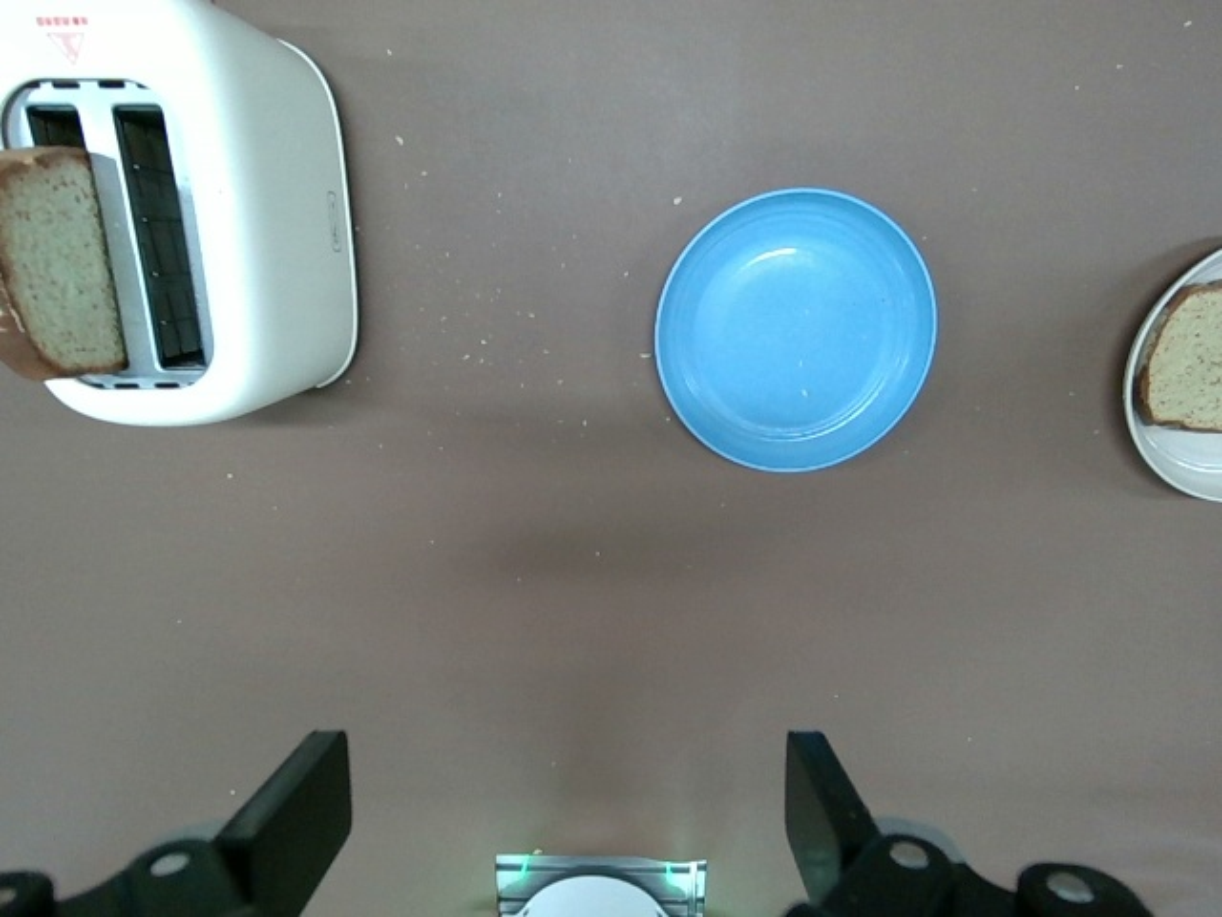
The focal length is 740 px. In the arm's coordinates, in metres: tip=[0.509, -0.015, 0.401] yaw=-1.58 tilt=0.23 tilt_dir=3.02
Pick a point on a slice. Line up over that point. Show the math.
Slice: at (62, 329)
Going straight down, the gripper lands at: (616, 380)
Offset right in the image: about -0.259 m
Offset up in the image: about 0.070 m
Image right, in the arm's axes = (cos(yaw), sin(yaw)) = (cos(-1.58), sin(-1.58)) = (-0.009, -1.000)
Image up, in the arm's axes = (-sin(yaw), cos(yaw)) = (1.000, -0.009)
Move = offset right * image right + offset up * image up = -0.259 * (-0.009, -1.000) + 0.070 * (1.000, -0.009) = (0.072, 0.258) m
Goal = tip + move = (0.509, -0.015) + (0.072, 0.258) = (0.581, 0.243) m
Distance to move = sqrt(0.072^2 + 0.258^2) = 0.268 m
Already lined up (within 0.02 m)? 0.268 >= 0.02, so no
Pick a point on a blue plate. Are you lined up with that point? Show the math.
Blue plate: at (799, 310)
Going straight down, the gripper lands at: (616, 380)
Offset right in the image: about 0.133 m
Offset up in the image: about 0.050 m
Image right, in the arm's axes = (cos(yaw), sin(yaw)) = (cos(-1.58), sin(-1.58)) = (-0.009, -1.000)
Image up, in the arm's axes = (-sin(yaw), cos(yaw)) = (1.000, -0.009)
Move = offset right * image right + offset up * image up = 0.133 * (-0.009, -1.000) + 0.050 * (1.000, -0.009) = (0.049, -0.133) m
Goal = tip + move = (0.509, -0.015) + (0.049, -0.133) = (0.558, -0.148) m
Distance to move = sqrt(0.049^2 + (-0.133)^2) = 0.142 m
Lined up (within 0.02 m)? 0.142 >= 0.02, so no
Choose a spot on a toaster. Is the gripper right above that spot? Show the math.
Toaster: at (205, 123)
Going straight down, the gripper lands at: (616, 380)
Offset right in the image: about -0.195 m
Offset up in the image: about 0.163 m
Image right, in the arm's axes = (cos(yaw), sin(yaw)) = (cos(-1.58), sin(-1.58)) = (-0.009, -1.000)
Image up, in the arm's axes = (-sin(yaw), cos(yaw)) = (1.000, -0.009)
Move = offset right * image right + offset up * image up = -0.195 * (-0.009, -1.000) + 0.163 * (1.000, -0.009) = (0.165, 0.194) m
Goal = tip + move = (0.509, -0.015) + (0.165, 0.194) = (0.674, 0.179) m
Distance to move = sqrt(0.165^2 + 0.194^2) = 0.255 m
Lined up (within 0.02 m)? 0.255 >= 0.02, so no
